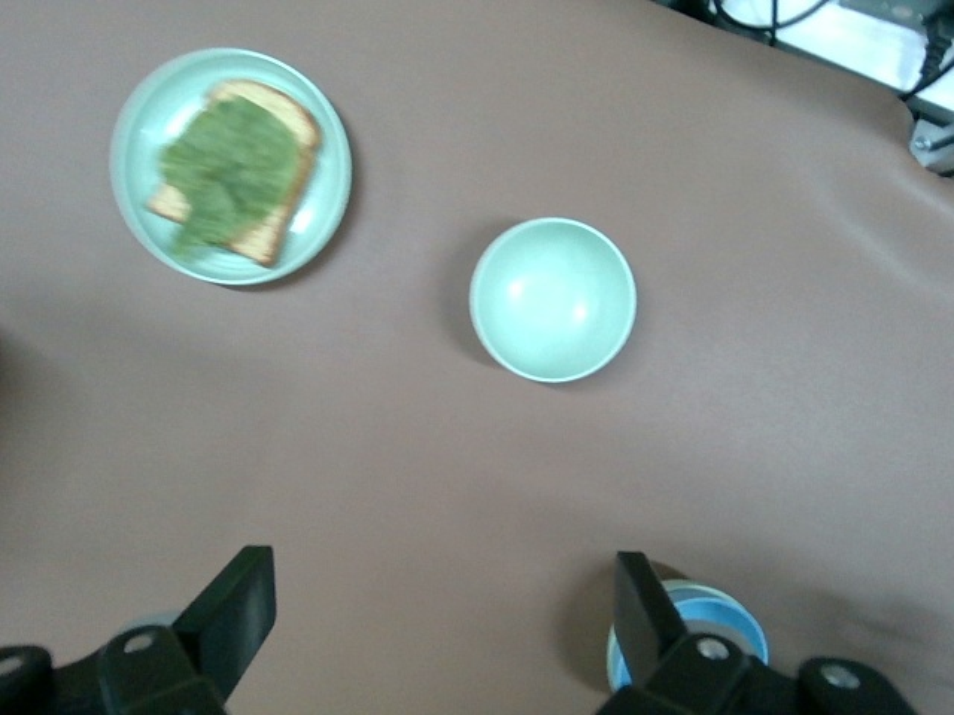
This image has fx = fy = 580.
Q1. Where's the green bowl @ column 552, row 286 relative to the claw, left or right? Return JSON.
A1. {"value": "right"}

Q2. After going 70 centimeters forward, am I still short of the green bowl @ column 552, row 286? Return JSON.
A2. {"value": false}

